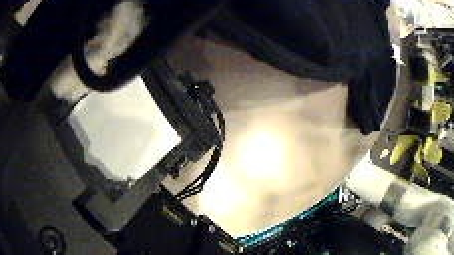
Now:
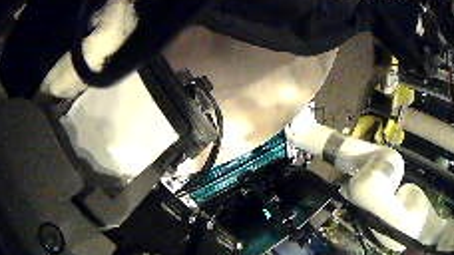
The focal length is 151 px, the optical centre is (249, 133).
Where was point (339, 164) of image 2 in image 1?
[399, 217]
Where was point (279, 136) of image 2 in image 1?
hidden
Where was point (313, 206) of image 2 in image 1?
out of view
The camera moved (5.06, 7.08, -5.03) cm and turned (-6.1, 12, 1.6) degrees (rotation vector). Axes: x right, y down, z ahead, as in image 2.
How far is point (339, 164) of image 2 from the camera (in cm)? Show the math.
In image 1: (399, 217)
Lens distortion: too large to triangulate
Depth by eye ≈ 33.5 cm
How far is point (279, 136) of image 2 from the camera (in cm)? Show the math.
In image 1: hidden, so can't triangulate
Depth by eye ≈ 45.7 cm
